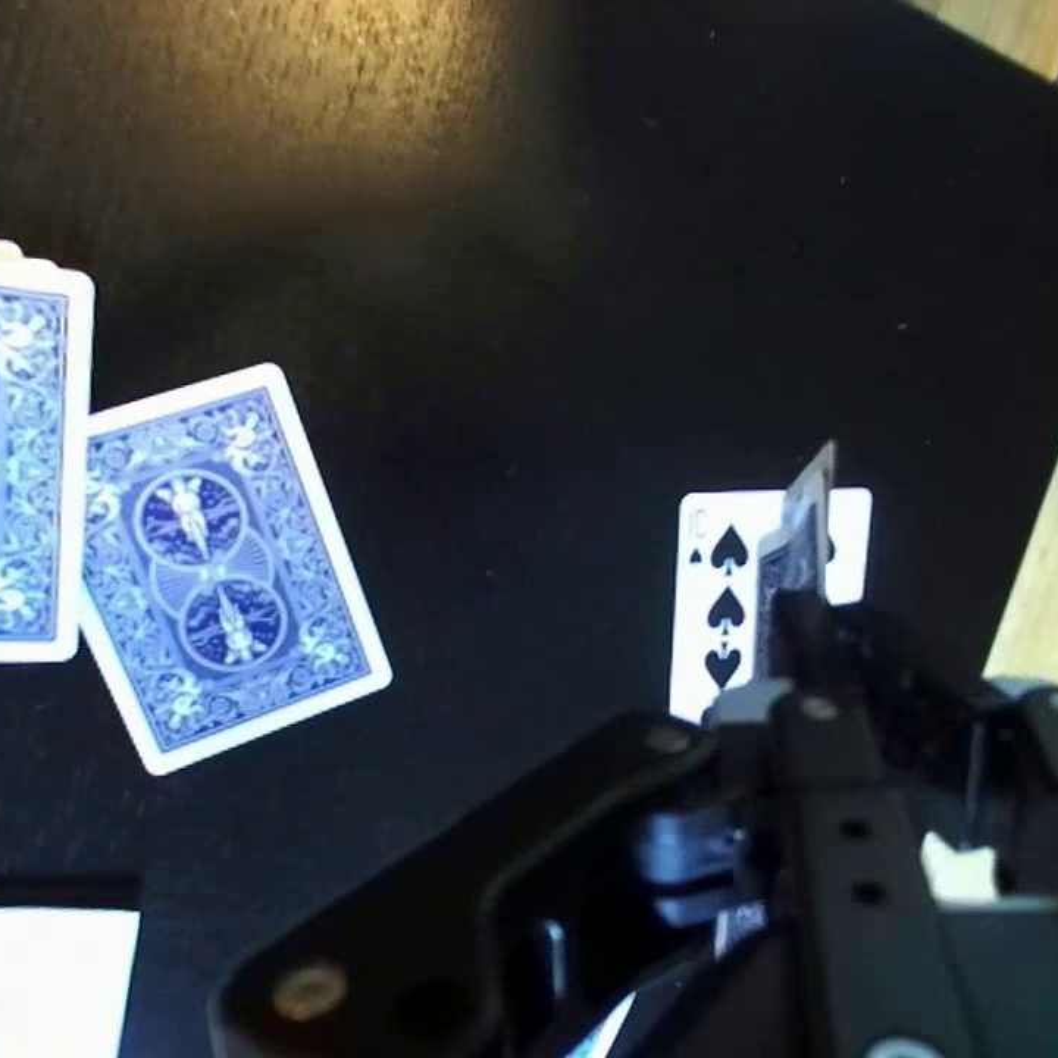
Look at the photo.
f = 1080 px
How far from the camera would you say the loose face-down card at 229,573 is in cm? Answer in a sentence. -> The estimated depth of the loose face-down card at 229,573 from the camera is 26.8 centimeters.
The loose face-down card at 229,573 length in cm? Answer in a sentence. -> A ruler laid along the loose face-down card at 229,573 would read about 8.9 centimeters.
